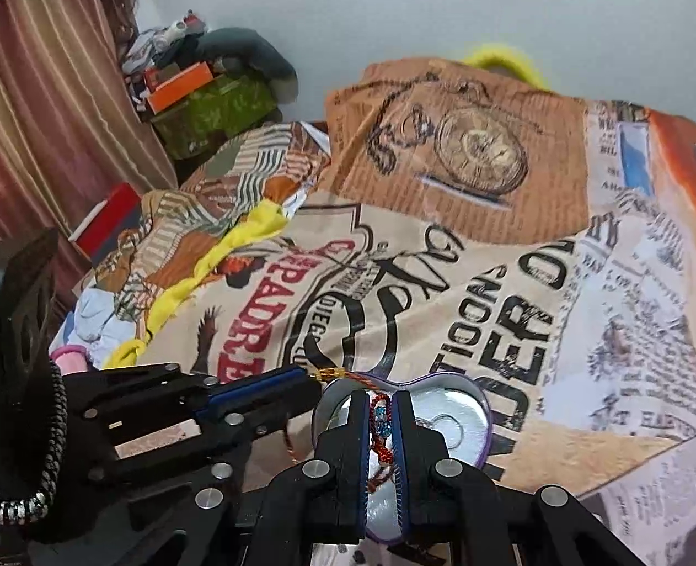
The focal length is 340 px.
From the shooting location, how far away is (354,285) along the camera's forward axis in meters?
0.287

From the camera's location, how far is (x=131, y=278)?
2.185ft

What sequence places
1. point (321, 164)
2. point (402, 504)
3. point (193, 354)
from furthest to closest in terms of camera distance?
point (321, 164) > point (193, 354) > point (402, 504)

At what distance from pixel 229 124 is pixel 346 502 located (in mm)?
1535

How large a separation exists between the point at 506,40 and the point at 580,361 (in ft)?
3.809

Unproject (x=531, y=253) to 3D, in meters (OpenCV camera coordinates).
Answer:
(0.140, -0.026, 0.235)

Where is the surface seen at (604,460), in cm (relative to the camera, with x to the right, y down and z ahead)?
(13.6, 9.1, 12.4)

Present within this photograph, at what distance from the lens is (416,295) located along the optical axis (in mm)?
267

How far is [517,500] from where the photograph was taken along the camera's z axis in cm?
6.3

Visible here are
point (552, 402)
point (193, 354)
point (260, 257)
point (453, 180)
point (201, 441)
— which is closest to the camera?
point (201, 441)

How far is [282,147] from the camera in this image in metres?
0.864

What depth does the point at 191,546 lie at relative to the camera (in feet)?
0.155

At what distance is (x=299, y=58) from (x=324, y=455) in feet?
5.249

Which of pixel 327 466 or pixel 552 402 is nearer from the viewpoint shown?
pixel 327 466

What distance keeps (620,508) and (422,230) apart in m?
0.329

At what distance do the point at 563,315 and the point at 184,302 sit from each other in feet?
1.095

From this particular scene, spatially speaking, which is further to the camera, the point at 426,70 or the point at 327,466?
the point at 426,70

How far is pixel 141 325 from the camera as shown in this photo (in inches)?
22.71

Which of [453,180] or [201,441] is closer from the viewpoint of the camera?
[201,441]

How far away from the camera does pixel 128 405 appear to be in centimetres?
12.1

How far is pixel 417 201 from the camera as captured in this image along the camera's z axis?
0.384 m

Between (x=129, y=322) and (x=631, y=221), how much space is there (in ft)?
2.608

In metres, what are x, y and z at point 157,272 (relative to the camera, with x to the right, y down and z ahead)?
(-0.406, -0.031, 0.647)
